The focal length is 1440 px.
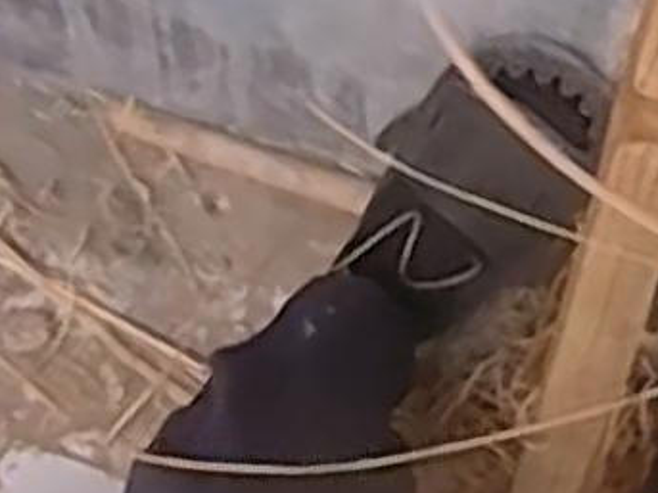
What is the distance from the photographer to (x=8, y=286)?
44.19 inches

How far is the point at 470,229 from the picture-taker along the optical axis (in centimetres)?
98.6

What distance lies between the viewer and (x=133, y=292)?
1124 mm

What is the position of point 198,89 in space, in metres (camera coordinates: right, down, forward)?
(-0.105, -0.127, 1.154)

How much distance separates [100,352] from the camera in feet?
3.582

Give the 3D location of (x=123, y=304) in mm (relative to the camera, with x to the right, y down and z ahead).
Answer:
(-159, 44, 1115)

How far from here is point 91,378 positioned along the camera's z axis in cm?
108.5

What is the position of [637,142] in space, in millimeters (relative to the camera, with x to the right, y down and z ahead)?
(111, -38, 522)

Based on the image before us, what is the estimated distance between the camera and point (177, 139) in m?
1.179

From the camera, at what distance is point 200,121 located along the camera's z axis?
118.1 centimetres

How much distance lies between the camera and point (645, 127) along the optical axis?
52.0 centimetres

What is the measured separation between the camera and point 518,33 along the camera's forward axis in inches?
37.17
